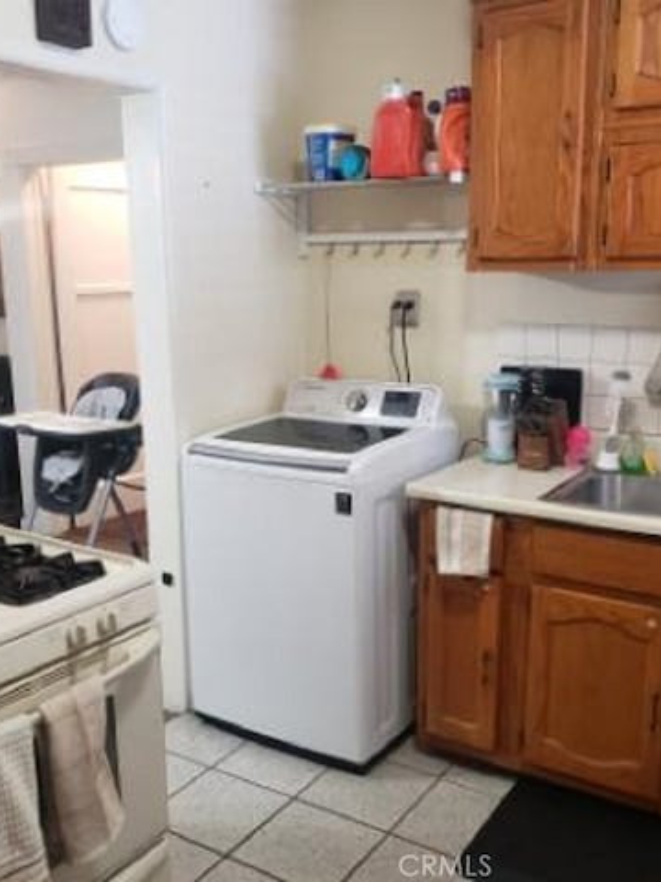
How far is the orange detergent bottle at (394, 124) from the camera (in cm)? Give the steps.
Endpoints: (398, 81), (397, 179)
Physical size ≈ 29.1 cm
Size in pixels = √((398 - 397)² + (179 - 81)²) = 98 px
Focal length ≈ 890 px
Depth = focal length · physical size / size in pixels = 890 · 29.1 / 98 = 264.3 cm
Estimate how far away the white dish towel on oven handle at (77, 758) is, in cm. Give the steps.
Endpoints: (71, 687), (93, 859)
Physical size ≈ 30.2 cm
Size in pixels = √((93 - 71)² + (859 - 687)²) = 173 px
Depth = focal length · physical size / size in pixels = 890 · 30.2 / 173 = 155.4 cm
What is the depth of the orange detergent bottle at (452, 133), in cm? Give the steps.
Endpoints: (456, 85), (452, 181)
Physical size ≈ 27.4 cm
Size in pixels = √((456 - 452)² + (181 - 85)²) = 96 px
Depth = focal length · physical size / size in pixels = 890 · 27.4 / 96 = 254.0 cm
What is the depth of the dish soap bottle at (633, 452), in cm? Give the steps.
Endpoints: (631, 430), (635, 474)
Physical size ≈ 12.7 cm
Size in pixels = √((635 - 631)² + (474 - 430)²) = 44 px
Depth = focal length · physical size / size in pixels = 890 · 12.7 / 44 = 256.9 cm
